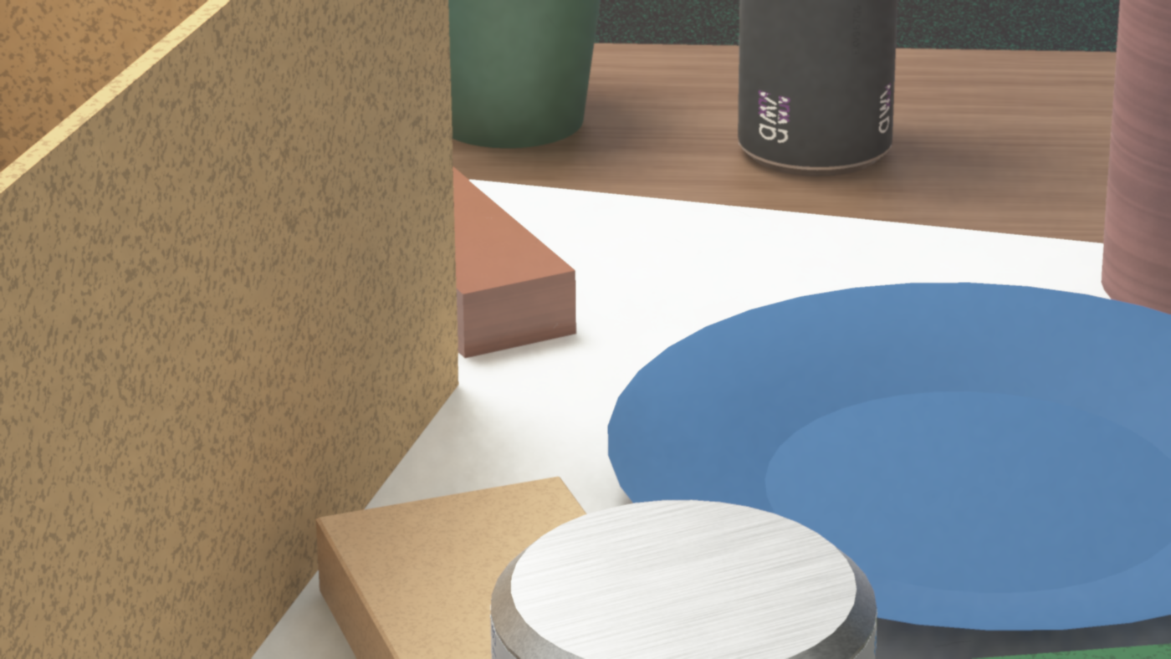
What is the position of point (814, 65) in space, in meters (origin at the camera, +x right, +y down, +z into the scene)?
(0.076, -0.087, 1.050)

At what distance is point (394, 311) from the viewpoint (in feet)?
2.83

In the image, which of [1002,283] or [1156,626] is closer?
[1156,626]

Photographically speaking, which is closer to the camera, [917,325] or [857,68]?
[917,325]

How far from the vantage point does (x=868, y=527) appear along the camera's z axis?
841mm

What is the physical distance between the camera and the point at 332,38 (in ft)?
2.60

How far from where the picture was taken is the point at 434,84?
87.4 cm

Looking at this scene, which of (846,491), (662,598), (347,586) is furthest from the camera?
(846,491)

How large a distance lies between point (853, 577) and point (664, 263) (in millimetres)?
403

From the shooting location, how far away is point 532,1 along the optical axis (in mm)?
1065

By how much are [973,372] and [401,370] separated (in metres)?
0.17

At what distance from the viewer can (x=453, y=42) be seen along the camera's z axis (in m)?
1.08

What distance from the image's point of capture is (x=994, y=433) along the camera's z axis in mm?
888

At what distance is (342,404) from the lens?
2.733ft

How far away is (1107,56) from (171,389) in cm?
54.7

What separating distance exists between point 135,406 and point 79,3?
0.23 metres

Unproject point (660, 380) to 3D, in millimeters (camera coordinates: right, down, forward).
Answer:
(21, 14, 890)

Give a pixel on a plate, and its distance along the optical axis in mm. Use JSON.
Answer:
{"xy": [932, 444], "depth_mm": 883}
